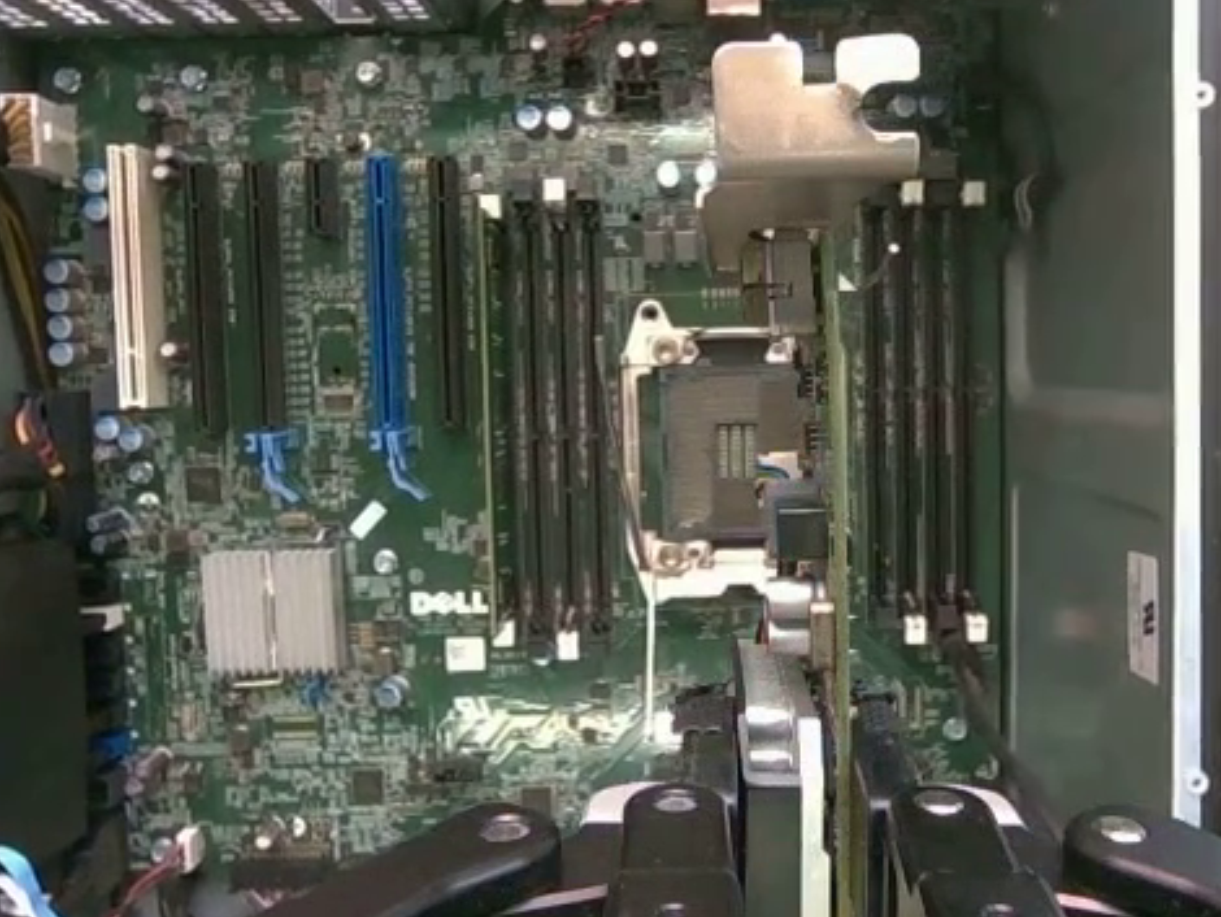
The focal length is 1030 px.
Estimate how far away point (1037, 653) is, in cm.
32.2
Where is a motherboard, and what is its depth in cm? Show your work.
Position in the image: (453, 432)
Endpoints: (98, 477), (998, 372)
Size in the image = sqrt((998 - 98)^2 + (477 - 372)^2) = 906 px
Real size ≈ 30.8 cm
Distance from the camera = focal length * real size / size in the image = 1030 * 30.8 / 906 = 35.0 cm
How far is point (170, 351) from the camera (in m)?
0.33
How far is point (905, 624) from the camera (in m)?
0.34
